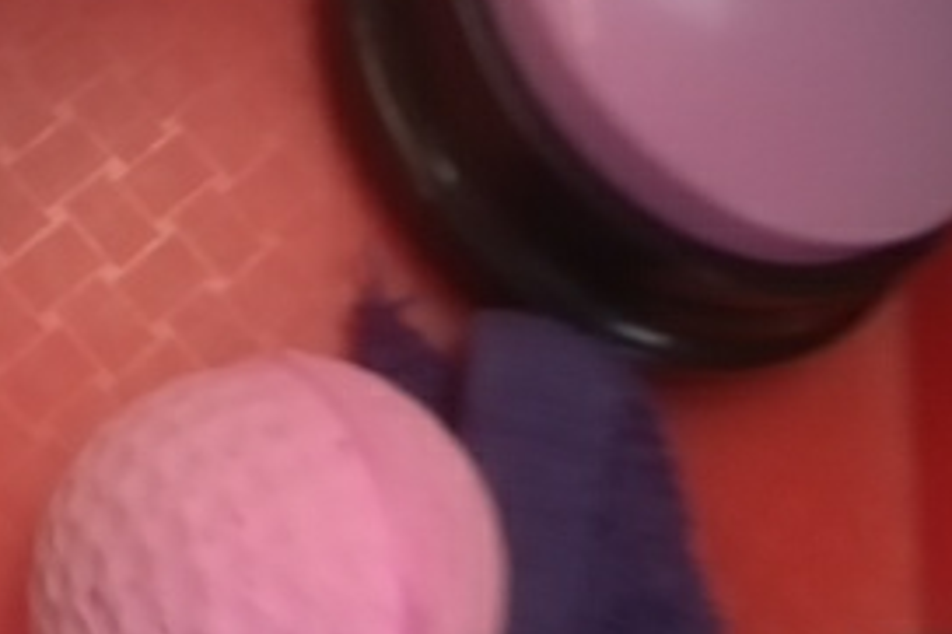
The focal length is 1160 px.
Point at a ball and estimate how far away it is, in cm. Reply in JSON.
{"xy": [271, 569], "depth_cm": 9.2}
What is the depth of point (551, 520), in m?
0.121
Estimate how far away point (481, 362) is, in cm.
12.4
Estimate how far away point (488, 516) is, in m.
0.103
